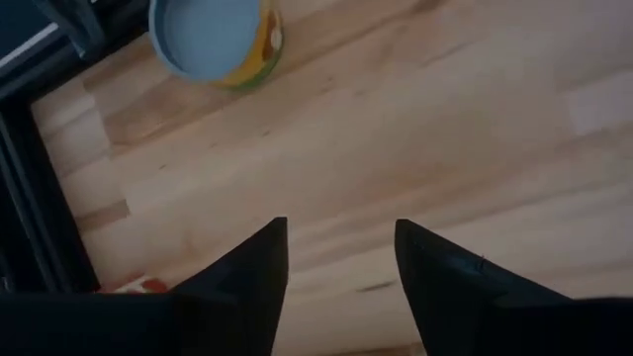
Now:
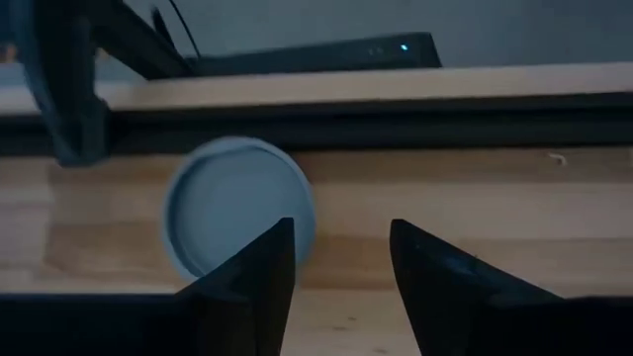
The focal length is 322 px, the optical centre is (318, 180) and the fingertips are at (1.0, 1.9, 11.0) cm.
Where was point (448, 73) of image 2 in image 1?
out of view
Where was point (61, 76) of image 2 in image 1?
out of view
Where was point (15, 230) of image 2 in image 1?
[85, 134]
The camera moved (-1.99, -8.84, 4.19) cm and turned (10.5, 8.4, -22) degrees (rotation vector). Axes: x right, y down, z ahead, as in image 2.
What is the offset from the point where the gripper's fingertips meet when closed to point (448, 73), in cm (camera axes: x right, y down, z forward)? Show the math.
In image 1: out of view, so can't triangulate
Depth by eye ~ 13.9 cm
Right of the camera = (x - centre x) * depth / focal length = (448 - 318) * 13.9 / 322 = 5.6 cm
Down from the camera = (y - centre y) * depth / focal length = (73 - 180) * 13.9 / 322 = -4.6 cm
Offset = (right, down, depth) - fingertips = (5.6, -4.6, 13.9) - (1.0, 1.9, 11.0) = (4.6, -6.5, 2.9) cm
Would closing now pinch that exact spot? no
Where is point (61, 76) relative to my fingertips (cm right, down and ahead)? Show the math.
In image 1: out of view, so can't triangulate
Depth by eye ~ 13.5 cm
Right of the camera ~ -11.0 cm
Down from the camera ~ -4.4 cm
Offset = (right, down, depth) - fingertips = (-11.0, -4.4, 13.5) - (1.0, 1.9, 11.0) = (-12.0, -6.3, 2.5) cm
Would closing now pinch that exact spot? no
